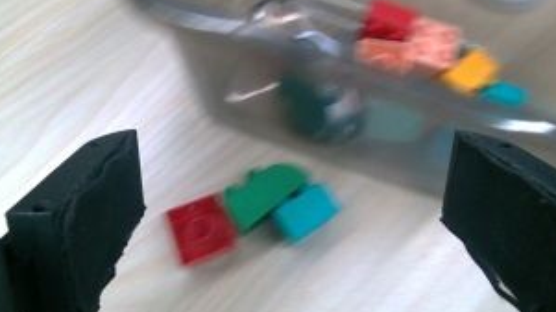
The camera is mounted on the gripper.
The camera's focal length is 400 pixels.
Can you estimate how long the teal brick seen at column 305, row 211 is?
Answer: 3.2cm
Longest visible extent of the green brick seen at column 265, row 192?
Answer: 4.6cm
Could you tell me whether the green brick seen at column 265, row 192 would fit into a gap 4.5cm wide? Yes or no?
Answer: Yes
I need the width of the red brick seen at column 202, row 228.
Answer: 3.2cm
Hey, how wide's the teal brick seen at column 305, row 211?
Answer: 2.0cm
